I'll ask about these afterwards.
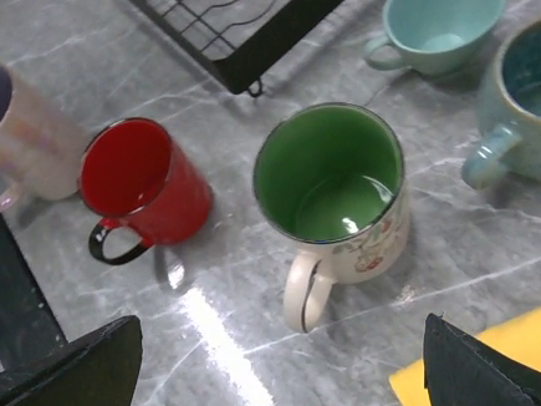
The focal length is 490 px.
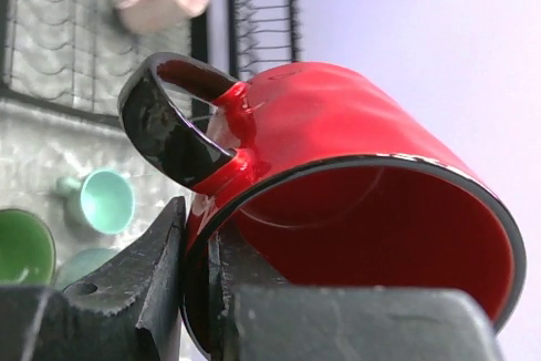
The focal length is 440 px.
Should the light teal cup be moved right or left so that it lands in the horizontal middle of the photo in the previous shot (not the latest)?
left
